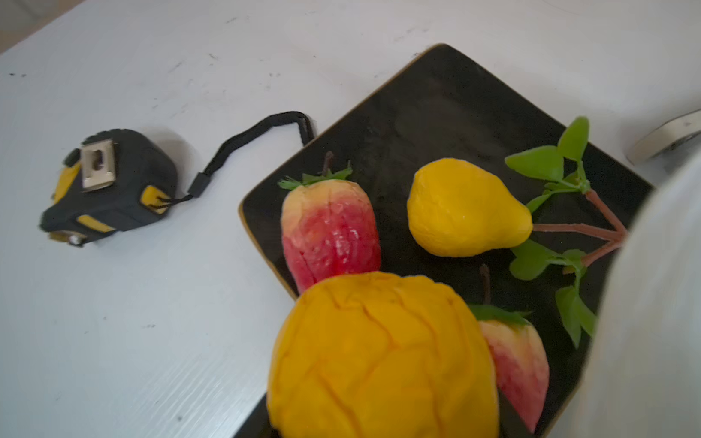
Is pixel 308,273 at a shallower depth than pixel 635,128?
yes
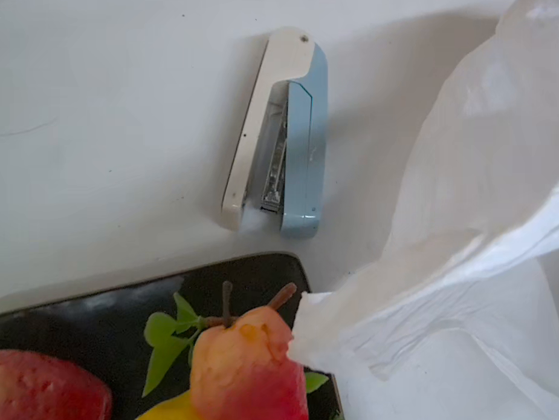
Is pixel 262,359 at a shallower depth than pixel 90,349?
yes
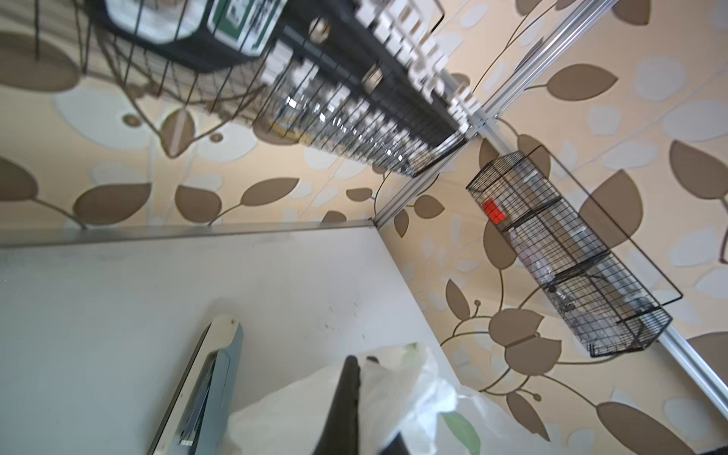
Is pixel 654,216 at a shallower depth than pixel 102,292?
no
